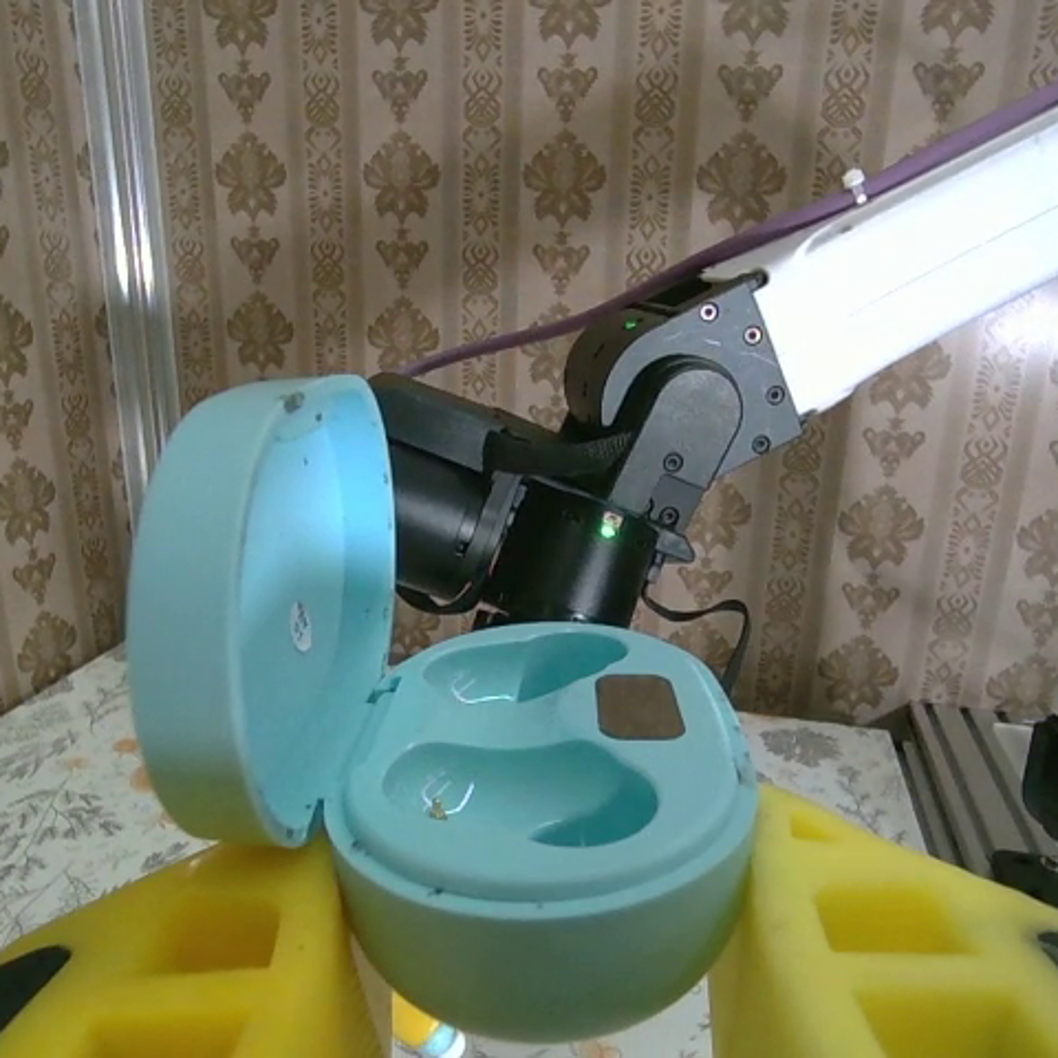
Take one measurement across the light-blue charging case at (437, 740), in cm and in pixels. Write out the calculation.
Actual span ≈ 5.8 cm
Endpoints: (147, 497), (706, 966)
Span in the image = √((706 - 147)² + (966 - 497)²) = 730 px
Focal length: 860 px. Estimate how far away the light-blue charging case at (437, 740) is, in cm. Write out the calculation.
Distance from the camera = focal length × actual span / span in the image = 860 × 5.8 / 730 = 6.8 cm
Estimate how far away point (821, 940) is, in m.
0.062
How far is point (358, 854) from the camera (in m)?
0.069
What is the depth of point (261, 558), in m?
0.076
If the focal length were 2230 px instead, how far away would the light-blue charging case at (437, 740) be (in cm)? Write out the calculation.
Distance from the camera = focal length × actual span / span in the image = 2230 × 5.8 / 730 = 17.7 cm
